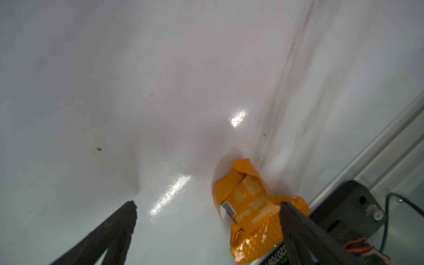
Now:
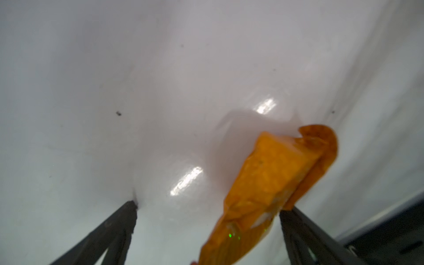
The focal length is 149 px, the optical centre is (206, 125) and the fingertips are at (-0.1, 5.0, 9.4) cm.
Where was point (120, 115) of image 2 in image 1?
[100, 150]
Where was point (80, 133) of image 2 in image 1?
[62, 168]
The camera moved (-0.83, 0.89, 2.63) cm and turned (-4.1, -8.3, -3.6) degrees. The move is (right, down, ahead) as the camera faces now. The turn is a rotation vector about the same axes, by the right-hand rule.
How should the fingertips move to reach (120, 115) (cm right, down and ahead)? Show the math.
Same point in image 1: (100, 150)
Lens distortion: small, but non-square pixels can throw off triangulation
Depth by eye ~ 7.9 cm
Right of the camera = (x - centre x) * depth / focal length = (120 - 206) * 7.9 / 149 = -4.6 cm
Down from the camera = (y - centre y) * depth / focal length = (115 - 125) * 7.9 / 149 = -0.5 cm
Offset = (right, down, depth) - fingertips = (-4.6, -0.5, 7.9) - (-0.1, 5.0, 9.4) = (-4.5, -5.5, -1.5) cm
If I closed now, would that point be between the fingertips? no
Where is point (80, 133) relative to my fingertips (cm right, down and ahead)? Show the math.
Same point in image 1: (62, 168)
Lens distortion: small
With the camera's turn undone = (62, 168) rotated by (4.1, 8.3, 3.6) degrees = (99, 145)
Disparity in x = 99 - 80 = 19 px
Pixels from centre = 99 - 206 = -107 px
Depth = (focal length * move right - pixels from centre * move ahead) / disparity = (149 * (-0.83) - (-107) * 2.63) / 19 = (-123.67 - (-281.41)) / 19 = 157.74 / 19 = 8.3 cm
Right of the camera = (x - centre x) * depth / focal length = (80 - 206) * 8.3 / 149 = -7.0 cm
Down from the camera = (y - centre y) * depth / focal length = (133 - 125) * 8.3 / 149 = 0.4 cm
Offset = (right, down, depth) - fingertips = (-7.0, 0.4, 8.3) - (-0.1, 5.0, 9.4) = (-6.9, -4.6, -1.1) cm
If I closed now, would that point be between the fingertips? no
